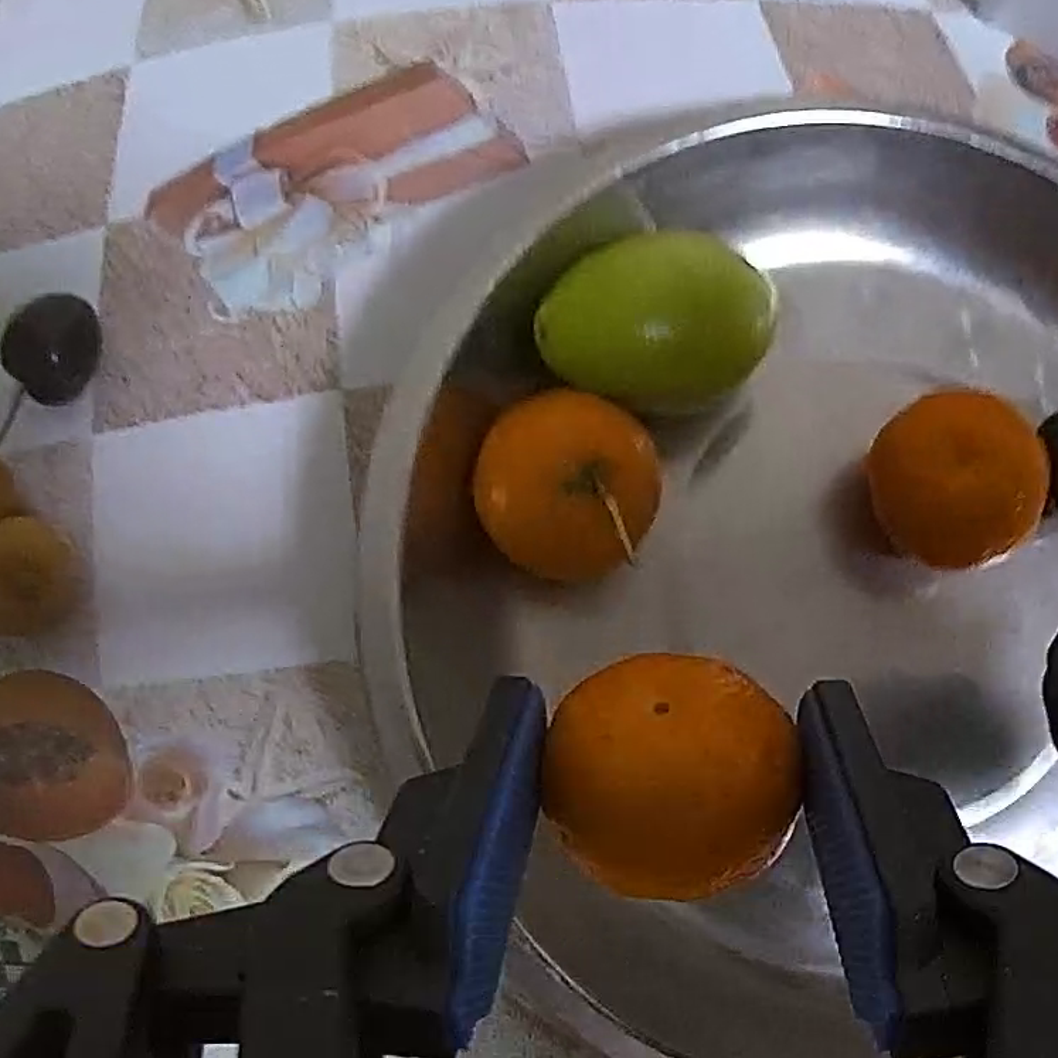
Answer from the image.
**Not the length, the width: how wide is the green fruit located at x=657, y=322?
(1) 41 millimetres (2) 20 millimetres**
(1)

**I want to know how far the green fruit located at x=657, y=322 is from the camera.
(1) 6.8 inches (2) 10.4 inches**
(1)

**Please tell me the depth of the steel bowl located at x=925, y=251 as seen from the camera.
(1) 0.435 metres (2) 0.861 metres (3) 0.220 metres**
(3)

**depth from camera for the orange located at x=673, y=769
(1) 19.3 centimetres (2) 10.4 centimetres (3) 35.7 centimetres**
(2)

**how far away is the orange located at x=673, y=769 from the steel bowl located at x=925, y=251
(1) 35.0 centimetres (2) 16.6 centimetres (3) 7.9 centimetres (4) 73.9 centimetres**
(2)

